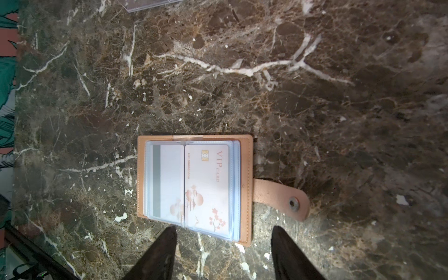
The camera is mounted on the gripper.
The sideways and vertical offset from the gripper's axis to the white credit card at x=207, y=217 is 0.5 inches to the left and 2.1 inches down.
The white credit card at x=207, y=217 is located 3.2 inches from the end effector's fingertips.
